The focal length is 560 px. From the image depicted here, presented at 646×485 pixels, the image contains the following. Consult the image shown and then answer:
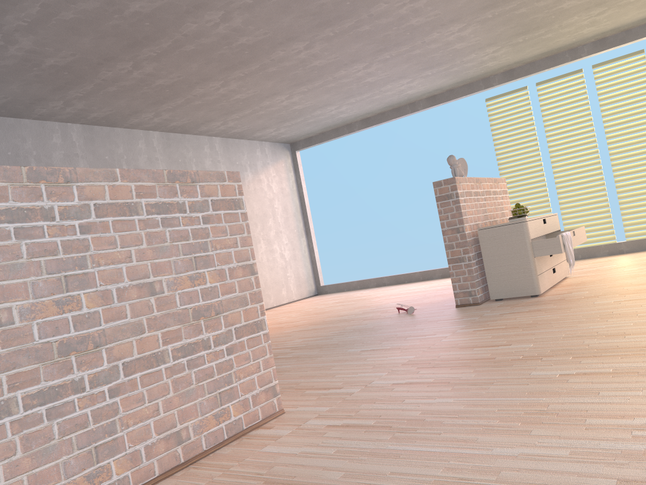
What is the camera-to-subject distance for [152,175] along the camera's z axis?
6.67ft

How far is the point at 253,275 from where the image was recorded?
2384mm

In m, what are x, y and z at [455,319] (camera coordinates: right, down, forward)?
(0.96, 0.55, 4.04)

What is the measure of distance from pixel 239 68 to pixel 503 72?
3.61 meters

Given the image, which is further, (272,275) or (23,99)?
(272,275)

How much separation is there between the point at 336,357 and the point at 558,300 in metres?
1.74

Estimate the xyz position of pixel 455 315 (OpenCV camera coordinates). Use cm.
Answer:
(100, 55, 422)

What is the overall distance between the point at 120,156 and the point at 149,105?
86 centimetres

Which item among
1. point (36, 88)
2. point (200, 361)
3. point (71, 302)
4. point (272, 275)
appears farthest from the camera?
point (272, 275)

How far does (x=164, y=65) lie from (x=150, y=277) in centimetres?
337

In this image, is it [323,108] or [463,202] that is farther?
[323,108]

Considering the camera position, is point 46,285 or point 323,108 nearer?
point 46,285

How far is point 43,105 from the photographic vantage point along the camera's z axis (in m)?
5.21

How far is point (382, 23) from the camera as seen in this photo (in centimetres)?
476

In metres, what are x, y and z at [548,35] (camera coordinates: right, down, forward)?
(2.38, -2.19, 5.90)

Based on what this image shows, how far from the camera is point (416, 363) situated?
2.87 m

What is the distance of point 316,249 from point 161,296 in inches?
276

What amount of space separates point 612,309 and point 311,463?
7.81 ft

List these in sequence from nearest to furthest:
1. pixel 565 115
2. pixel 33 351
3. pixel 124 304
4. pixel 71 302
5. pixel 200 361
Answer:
pixel 33 351
pixel 71 302
pixel 124 304
pixel 200 361
pixel 565 115

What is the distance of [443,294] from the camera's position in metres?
5.75

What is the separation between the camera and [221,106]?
628 centimetres

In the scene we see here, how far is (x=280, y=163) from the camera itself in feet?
28.6

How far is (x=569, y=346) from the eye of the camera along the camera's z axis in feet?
8.63
